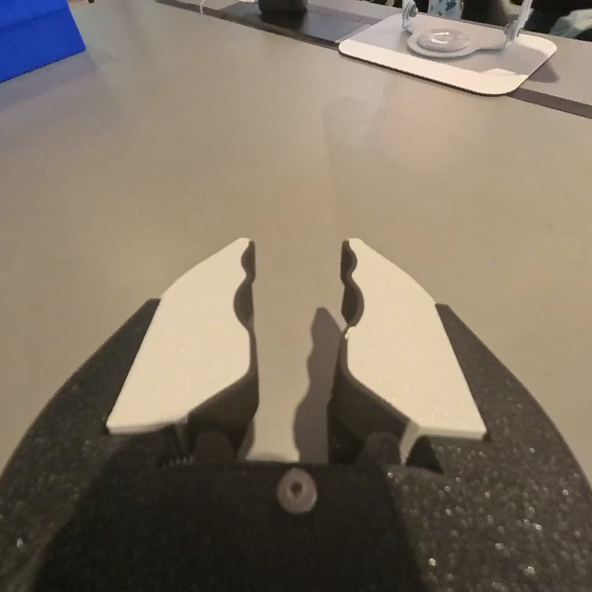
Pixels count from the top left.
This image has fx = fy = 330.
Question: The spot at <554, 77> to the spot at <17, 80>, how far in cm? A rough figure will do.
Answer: Approximately 67 cm.

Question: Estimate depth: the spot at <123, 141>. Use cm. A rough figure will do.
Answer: 32 cm, roughly.

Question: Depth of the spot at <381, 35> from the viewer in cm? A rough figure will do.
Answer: 41 cm.

